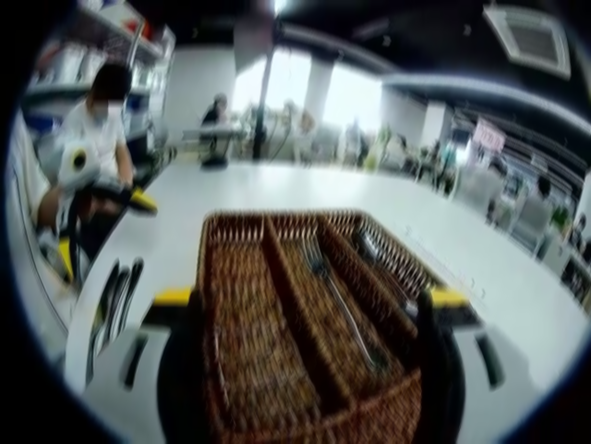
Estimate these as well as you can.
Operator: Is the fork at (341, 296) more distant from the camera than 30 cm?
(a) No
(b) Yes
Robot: a
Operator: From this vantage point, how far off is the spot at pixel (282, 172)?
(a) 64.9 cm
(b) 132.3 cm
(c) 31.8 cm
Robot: a
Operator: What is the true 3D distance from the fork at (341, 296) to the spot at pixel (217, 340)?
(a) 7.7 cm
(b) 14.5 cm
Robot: b
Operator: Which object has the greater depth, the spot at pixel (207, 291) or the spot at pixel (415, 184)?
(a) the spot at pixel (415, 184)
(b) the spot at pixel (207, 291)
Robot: a
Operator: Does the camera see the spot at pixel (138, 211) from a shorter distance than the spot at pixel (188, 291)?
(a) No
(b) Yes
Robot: a
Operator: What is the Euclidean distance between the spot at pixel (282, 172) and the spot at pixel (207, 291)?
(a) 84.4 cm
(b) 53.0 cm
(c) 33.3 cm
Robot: b
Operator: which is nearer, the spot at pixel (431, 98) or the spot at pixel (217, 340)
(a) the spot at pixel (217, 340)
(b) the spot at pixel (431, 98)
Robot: a
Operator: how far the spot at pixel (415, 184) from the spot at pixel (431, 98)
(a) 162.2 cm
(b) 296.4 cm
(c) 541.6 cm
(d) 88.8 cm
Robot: c
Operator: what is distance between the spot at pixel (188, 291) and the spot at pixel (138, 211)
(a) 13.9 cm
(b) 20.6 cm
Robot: b
